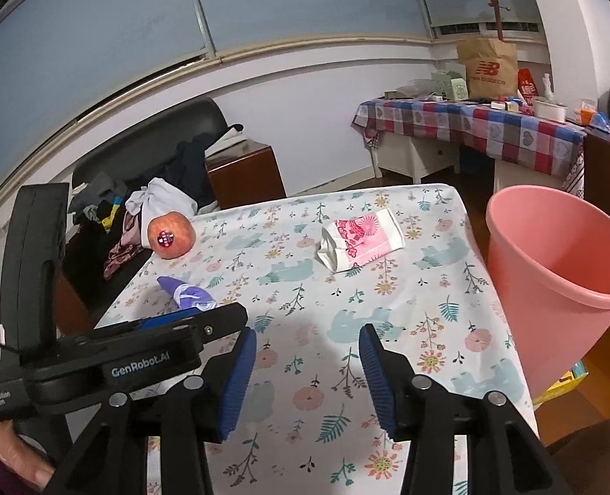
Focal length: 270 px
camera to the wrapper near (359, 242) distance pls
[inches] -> 11.0 inches or so.
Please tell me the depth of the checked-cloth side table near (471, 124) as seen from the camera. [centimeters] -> About 86.0 centimeters.
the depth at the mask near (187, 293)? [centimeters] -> That's 27.7 centimeters.
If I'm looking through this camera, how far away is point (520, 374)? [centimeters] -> About 12.3 centimeters.
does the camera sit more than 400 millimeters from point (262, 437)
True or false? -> false
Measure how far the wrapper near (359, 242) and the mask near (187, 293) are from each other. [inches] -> Close to 7.8 inches.
